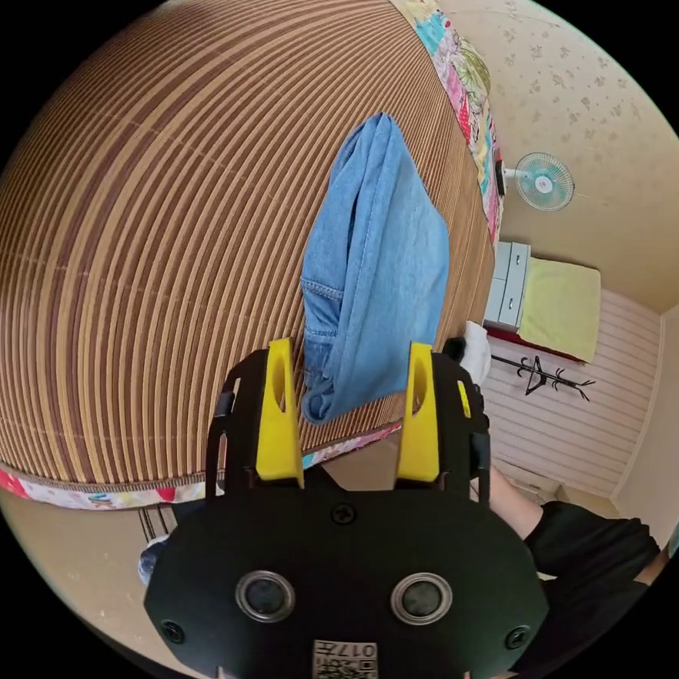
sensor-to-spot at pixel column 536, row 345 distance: 6 feet.
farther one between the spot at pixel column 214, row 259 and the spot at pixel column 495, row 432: The spot at pixel column 495, row 432.
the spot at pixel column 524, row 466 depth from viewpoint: 5 feet.
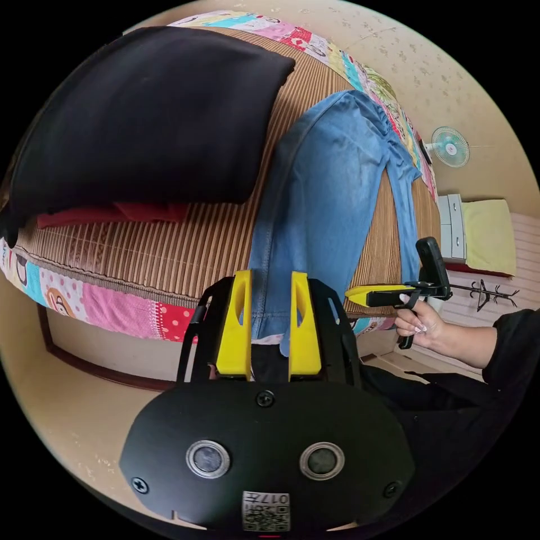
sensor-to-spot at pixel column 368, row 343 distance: 5 feet.
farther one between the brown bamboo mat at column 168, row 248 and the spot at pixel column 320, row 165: The spot at pixel column 320, row 165.
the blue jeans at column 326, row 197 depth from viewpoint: 1 foot.
